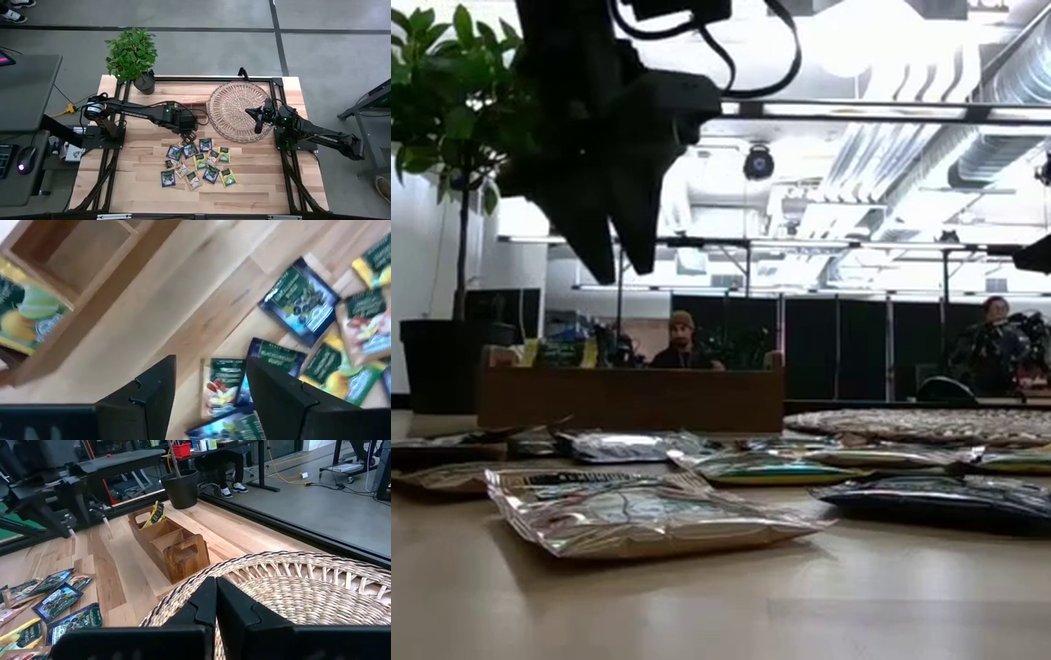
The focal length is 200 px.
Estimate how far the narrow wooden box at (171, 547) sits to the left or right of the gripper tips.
5.5cm left
